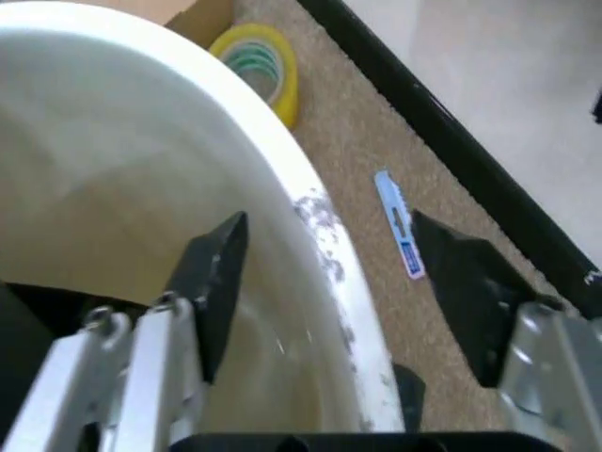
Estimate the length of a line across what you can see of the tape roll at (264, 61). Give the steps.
Real size ≈ 11.3 cm
Opposite edges: (230, 28), (296, 92)
Size in the image = √((296 - 230)² + (92 - 28)²) = 92 px
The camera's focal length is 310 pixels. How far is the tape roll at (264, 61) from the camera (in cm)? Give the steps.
Distance from the camera = focal length × real size / size in the image = 310 × 11.3 / 92 = 38.1 cm
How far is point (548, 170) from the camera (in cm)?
28.8
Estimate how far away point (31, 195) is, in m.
0.17
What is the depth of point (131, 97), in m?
0.14
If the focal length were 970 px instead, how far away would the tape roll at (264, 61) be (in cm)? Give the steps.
Distance from the camera = focal length × real size / size in the image = 970 × 11.3 / 92 = 119.1 cm
